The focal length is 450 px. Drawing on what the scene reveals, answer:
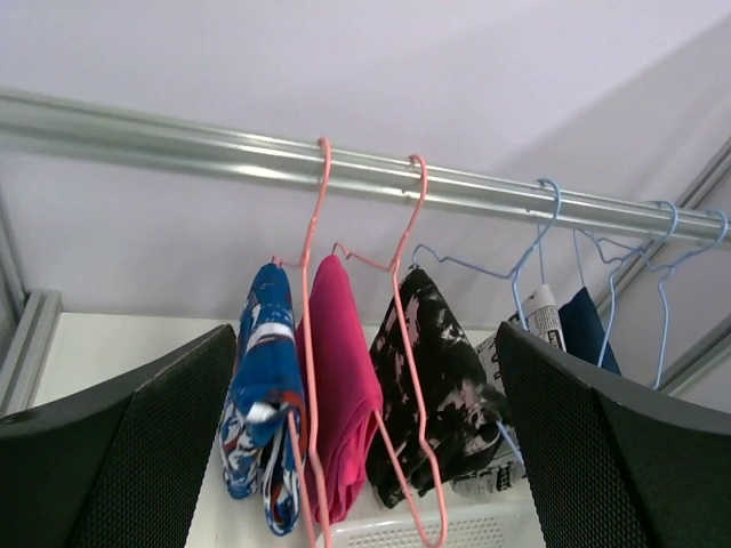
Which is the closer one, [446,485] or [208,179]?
[208,179]

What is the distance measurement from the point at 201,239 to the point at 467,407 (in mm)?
492

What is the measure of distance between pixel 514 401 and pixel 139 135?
290 millimetres

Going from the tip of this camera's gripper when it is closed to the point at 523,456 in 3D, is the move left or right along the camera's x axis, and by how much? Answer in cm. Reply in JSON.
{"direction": "right", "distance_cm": 4.5}

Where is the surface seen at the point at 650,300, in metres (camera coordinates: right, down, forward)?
(0.624, 0.051, 0.982)

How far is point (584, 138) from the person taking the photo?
0.745 metres

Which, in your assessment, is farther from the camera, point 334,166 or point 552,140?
point 552,140

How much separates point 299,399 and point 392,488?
32.0 centimetres

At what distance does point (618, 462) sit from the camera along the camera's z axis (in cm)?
7.7

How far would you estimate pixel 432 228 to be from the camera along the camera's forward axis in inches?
32.01

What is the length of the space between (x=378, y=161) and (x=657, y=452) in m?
0.317

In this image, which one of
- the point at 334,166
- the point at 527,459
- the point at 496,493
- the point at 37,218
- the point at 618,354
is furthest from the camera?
the point at 618,354

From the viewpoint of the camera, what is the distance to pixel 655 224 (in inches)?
17.96

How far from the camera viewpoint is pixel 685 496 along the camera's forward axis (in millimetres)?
61

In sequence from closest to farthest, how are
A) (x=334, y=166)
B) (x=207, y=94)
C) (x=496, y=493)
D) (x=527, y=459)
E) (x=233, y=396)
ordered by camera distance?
(x=527, y=459), (x=334, y=166), (x=233, y=396), (x=207, y=94), (x=496, y=493)

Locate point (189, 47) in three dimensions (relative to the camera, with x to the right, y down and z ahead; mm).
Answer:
(-217, -276, 531)

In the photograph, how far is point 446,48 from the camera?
59.5cm

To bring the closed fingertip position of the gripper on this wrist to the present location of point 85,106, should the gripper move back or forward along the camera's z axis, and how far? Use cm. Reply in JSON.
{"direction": "forward", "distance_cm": 14.2}

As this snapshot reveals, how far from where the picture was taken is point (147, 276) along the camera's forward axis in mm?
753

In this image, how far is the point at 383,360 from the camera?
68.3cm

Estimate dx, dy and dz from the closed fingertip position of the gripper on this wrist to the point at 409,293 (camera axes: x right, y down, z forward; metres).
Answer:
(0.058, 0.005, 0.478)

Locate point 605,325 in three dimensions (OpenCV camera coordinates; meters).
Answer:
(0.574, 0.117, 1.077)

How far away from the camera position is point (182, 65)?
0.542 m

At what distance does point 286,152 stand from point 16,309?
644 mm

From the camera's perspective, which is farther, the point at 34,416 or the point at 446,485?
the point at 446,485

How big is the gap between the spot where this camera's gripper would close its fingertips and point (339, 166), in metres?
0.222

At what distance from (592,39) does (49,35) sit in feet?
2.272
